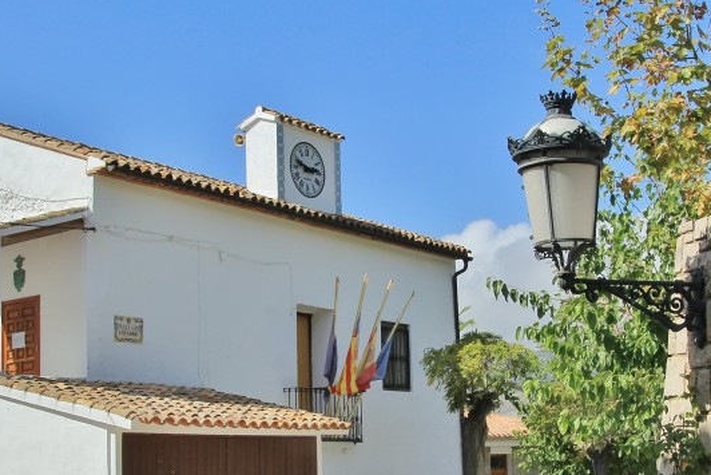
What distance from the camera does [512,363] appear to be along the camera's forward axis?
1618cm

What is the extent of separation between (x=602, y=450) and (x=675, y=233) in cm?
982

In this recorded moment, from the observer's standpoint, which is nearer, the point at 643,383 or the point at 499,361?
the point at 643,383

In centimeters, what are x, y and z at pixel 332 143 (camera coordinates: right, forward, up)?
(-41, 1929, 170)

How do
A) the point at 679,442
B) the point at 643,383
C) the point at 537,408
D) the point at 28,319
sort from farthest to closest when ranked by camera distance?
the point at 537,408 > the point at 28,319 > the point at 643,383 > the point at 679,442

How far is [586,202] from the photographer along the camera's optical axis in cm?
507

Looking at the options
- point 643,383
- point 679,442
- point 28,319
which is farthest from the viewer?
point 28,319

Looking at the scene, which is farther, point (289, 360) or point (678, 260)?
point (289, 360)

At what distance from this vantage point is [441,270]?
19580 mm

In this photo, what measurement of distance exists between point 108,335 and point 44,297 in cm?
127

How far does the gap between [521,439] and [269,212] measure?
32.5ft

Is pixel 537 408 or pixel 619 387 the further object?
pixel 537 408

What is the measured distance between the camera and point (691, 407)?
16.8 ft

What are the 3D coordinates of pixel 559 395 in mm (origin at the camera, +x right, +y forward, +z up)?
(2626, 13262, -2030)

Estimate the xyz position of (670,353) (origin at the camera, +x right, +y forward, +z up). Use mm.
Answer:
(1711, 5579, -631)

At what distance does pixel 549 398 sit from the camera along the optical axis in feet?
42.6

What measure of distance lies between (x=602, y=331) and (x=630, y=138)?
2.08 m

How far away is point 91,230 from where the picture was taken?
13.8m

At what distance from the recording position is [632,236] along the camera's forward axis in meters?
11.8

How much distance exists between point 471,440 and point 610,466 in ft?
17.4

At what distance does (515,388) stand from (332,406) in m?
2.94

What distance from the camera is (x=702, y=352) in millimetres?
5134

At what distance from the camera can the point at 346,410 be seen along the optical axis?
16.8 m
